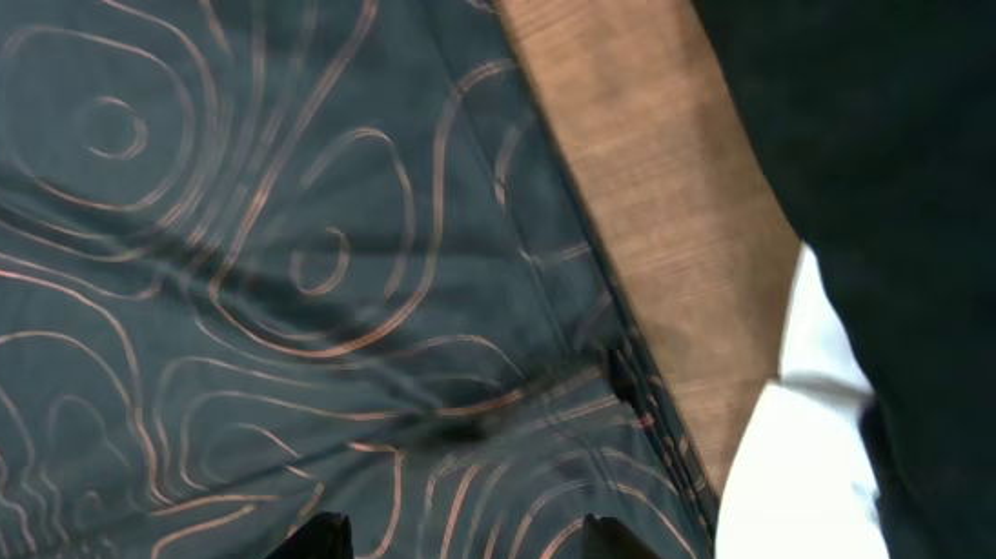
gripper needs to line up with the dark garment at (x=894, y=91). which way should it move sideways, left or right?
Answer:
Right
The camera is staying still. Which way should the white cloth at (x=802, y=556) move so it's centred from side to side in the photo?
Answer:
Left
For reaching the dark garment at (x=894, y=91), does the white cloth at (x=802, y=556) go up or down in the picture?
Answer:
Up
